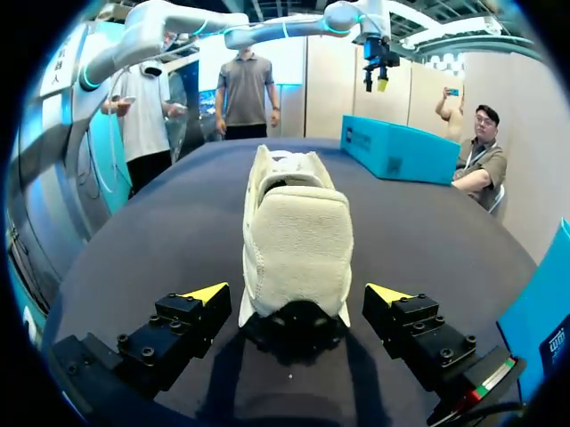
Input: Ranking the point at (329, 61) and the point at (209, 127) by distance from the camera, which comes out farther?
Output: The point at (209, 127)
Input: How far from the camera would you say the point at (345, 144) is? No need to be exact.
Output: 66 centimetres
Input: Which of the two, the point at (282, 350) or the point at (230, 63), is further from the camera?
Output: The point at (230, 63)
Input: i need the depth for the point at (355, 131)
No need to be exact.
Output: 55 centimetres
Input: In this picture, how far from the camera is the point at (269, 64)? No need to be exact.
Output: 119 centimetres
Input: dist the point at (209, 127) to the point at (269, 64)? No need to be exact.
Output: 108 centimetres
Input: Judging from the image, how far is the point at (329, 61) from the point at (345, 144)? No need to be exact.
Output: 164 centimetres
